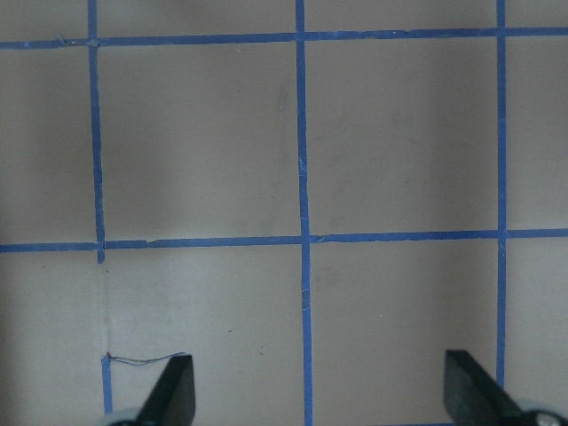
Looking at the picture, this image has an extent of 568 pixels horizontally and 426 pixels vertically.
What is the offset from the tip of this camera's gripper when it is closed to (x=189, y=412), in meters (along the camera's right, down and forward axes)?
(-0.044, 0.009, -0.022)

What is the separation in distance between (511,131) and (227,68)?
34.6cm

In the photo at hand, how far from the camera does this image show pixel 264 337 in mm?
506

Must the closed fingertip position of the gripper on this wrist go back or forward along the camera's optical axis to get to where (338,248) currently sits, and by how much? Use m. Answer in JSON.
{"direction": "forward", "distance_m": 0.340}

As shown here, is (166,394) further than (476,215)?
No

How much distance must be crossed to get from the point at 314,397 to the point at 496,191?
1.102ft

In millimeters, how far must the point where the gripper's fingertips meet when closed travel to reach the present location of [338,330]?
361

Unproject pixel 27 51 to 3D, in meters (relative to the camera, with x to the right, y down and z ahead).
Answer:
(-0.302, -0.189, 0.480)

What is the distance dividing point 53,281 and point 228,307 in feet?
0.70

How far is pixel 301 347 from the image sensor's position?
1.664ft

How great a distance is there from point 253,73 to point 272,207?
15.9 centimetres

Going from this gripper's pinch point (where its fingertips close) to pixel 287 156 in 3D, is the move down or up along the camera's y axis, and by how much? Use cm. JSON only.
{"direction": "up", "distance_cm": 12.5}

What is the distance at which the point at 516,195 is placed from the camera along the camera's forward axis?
498 millimetres

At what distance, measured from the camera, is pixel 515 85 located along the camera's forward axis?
0.49 metres

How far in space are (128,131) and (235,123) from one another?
0.417 feet

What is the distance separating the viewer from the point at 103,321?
50.2 cm

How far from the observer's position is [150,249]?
0.50 m

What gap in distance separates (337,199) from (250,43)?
0.688 feet

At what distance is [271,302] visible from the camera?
0.50m

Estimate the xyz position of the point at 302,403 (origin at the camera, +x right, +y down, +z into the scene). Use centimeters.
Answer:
(2.0, 23.6, 51.2)

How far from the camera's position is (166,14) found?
0.48m

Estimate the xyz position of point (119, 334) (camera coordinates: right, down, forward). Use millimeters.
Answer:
(-203, 148, 504)

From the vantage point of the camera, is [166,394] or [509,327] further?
[509,327]

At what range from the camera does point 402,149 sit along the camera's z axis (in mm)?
493
